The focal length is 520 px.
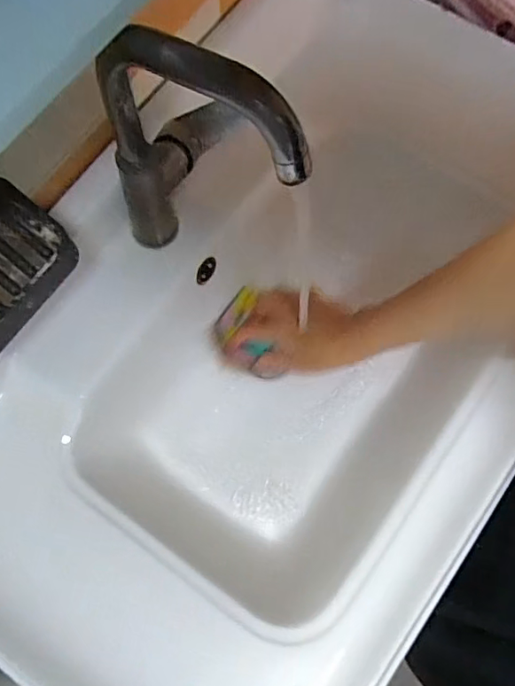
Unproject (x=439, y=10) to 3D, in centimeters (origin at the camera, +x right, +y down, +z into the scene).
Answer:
(20.9, -37.8, 65.7)

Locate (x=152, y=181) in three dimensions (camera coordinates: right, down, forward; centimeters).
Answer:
(-9.3, -13.8, 47.2)

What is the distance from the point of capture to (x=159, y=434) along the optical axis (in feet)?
1.995

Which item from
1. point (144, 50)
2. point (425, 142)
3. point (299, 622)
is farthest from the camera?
point (425, 142)

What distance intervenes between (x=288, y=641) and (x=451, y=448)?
23.5 cm

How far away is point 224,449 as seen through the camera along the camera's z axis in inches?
24.41

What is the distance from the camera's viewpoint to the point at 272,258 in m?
0.696

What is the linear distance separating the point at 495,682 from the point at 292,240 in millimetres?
582

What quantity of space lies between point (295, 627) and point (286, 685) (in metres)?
0.048

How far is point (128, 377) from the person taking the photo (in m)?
0.604

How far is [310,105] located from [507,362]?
1.213 feet

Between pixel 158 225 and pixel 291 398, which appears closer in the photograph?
pixel 158 225

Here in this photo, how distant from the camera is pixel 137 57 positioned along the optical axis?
1.105ft

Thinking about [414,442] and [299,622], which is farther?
[414,442]

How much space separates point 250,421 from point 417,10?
51.6 cm

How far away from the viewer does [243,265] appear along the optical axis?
0.686 meters

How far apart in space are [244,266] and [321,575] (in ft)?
1.277

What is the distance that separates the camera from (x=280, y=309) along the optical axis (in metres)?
0.613

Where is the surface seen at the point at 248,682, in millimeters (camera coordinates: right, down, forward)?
(-7, 302, 425)

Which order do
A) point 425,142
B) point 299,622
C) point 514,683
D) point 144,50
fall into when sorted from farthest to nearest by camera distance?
1. point 425,142
2. point 514,683
3. point 299,622
4. point 144,50

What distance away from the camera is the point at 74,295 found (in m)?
0.554

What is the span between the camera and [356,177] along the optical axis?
67.3cm

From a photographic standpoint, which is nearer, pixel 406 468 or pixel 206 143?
pixel 206 143
